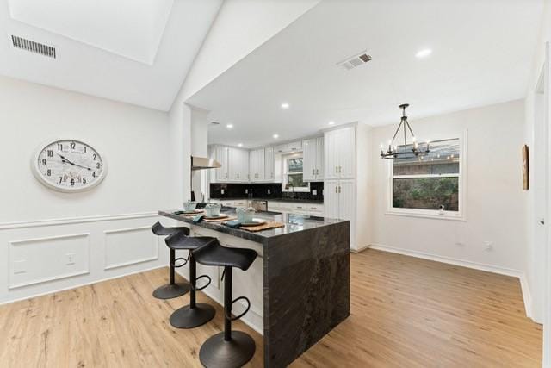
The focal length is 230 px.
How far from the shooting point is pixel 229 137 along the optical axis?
5414mm

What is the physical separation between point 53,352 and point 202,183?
171 inches

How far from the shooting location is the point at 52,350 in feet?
5.96

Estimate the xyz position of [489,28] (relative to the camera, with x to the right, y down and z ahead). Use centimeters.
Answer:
(163, -118, 174)

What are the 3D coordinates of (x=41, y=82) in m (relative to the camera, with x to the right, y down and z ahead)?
(-2.81, -1.22, 2.74)

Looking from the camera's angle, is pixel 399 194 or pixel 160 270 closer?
pixel 160 270

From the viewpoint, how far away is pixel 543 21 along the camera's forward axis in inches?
64.0

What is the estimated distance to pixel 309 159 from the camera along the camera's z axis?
532cm

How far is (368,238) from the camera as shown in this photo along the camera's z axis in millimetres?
4664

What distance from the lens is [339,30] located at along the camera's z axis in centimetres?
175

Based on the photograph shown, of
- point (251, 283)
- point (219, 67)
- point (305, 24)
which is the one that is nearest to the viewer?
point (305, 24)

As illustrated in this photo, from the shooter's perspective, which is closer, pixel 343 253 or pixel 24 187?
pixel 343 253

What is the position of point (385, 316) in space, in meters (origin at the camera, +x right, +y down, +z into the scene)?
(1.09, 1.32, 2.26)

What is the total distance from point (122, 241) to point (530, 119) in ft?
17.3

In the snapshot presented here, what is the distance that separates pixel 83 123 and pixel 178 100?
125 cm

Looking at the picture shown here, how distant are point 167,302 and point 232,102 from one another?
2.64 metres

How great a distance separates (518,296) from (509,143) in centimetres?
207

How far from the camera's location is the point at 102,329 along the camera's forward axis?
2.06 meters

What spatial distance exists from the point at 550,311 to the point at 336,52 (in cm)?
230

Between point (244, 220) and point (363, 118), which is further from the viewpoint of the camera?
point (363, 118)

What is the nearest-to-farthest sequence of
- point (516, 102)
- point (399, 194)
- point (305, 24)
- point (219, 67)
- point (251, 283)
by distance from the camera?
point (305, 24) < point (251, 283) < point (219, 67) < point (516, 102) < point (399, 194)

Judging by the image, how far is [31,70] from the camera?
2582 mm

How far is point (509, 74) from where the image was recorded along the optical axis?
2471 mm
